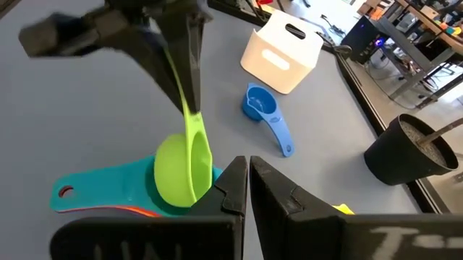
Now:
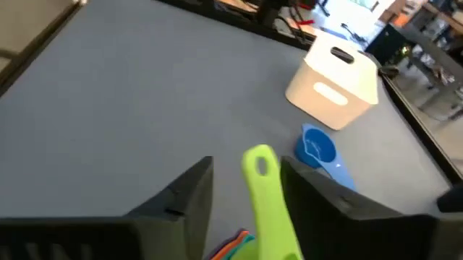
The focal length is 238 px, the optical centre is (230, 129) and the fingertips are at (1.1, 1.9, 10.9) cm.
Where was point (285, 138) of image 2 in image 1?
[234, 95]
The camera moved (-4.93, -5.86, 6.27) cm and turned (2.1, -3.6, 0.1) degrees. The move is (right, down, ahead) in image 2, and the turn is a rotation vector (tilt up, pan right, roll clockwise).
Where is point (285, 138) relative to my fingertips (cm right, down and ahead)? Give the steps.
Same point in image 1: (234, 95)
Lens distortion: small
Corrected for the turn = (234, 95) rotated by (-2.1, 3.6, -0.1) degrees = (249, 104)
Disparity in x = 249 - 285 = -36 px
Pixels from centre = 249 - 230 = 19 px
Depth = (focal length * move right - pixels from centre * move ahead) / disparity = (238 * (-4.93) - 19 * 6.27) / (-36) = (-1173.34 - 119.13) / (-36) = -1292.47 / (-36) = 35.9 cm
Right of the camera = (x - centre x) * depth / focal length = (285 - 230) * 35.9 / 238 = 8.3 cm
Down from the camera = (y - centre y) * depth / focal length = (138 - 129) * 35.9 / 238 = 1.4 cm
Offset = (right, down, depth) - fingertips = (8.3, 1.4, 35.9) - (1.1, 1.9, 10.9) = (7.2, -0.5, 25.0) cm
Would closing now pinch that exact spot? no
